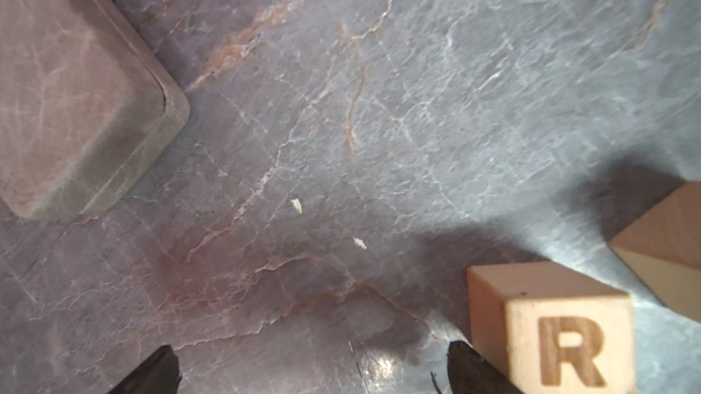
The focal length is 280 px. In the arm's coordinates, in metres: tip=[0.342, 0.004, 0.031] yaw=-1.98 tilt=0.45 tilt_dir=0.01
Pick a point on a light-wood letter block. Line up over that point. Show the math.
Light-wood letter block: pixel (551, 321)
Spot straight below the gripper: (322, 326)
Gap right in the picture ≈ 0.066 m
Gap up in the picture ≈ 0.022 m
Picture right, in the arm's axes = (cos(yaw), sin(yaw)) = (cos(-1.98), sin(-1.98)) = (-0.398, -0.917)
Picture up, in the arm's axes = (-sin(yaw), cos(yaw)) = (0.917, -0.398)
Move = gap right × picture right + gap up × picture up = 0.066 × (-0.398, -0.917) + 0.022 × (0.917, -0.398) = (-0.006, -0.069) m
New position = tip + move = (0.342, 0.004) + (-0.006, -0.069) = (0.336, -0.065) m
Length of the move = √((-0.006)² + (-0.069)²) = 0.069 m
Lined up before moving (within 0.02 m)? 0.069 ≥ 0.02, so no
